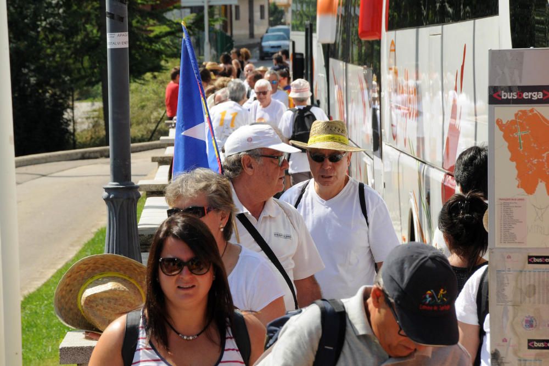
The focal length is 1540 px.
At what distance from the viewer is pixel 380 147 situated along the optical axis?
16.0 m

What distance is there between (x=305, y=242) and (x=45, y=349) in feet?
17.4

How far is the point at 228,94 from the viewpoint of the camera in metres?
19.9

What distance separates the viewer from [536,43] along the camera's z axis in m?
7.72

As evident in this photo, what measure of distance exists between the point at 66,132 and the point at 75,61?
242 centimetres

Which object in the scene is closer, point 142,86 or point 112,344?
point 112,344

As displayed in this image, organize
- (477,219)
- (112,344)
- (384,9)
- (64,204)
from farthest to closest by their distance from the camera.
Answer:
1. (64,204)
2. (384,9)
3. (477,219)
4. (112,344)

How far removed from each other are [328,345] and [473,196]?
9.09 feet

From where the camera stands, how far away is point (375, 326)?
4110 mm

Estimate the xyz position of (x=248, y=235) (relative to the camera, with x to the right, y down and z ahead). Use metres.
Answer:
(-0.12, 0.26, 7.53)

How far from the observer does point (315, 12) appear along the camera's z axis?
1275 inches

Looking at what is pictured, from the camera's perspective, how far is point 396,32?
1376cm

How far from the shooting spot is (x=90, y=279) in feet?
24.9

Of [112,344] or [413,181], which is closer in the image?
[112,344]

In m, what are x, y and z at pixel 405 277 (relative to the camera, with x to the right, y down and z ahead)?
(0.34, 0.24, 3.97)

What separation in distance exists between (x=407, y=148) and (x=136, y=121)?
38.8m

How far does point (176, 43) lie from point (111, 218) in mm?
40314

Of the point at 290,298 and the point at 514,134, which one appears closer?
the point at 514,134

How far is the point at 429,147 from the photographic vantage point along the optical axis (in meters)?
11.3

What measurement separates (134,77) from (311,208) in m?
39.5

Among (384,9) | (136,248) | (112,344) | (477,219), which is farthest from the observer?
(384,9)

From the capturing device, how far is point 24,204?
26.2 metres

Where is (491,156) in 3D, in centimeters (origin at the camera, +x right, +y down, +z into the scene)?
(74, -9, 527)
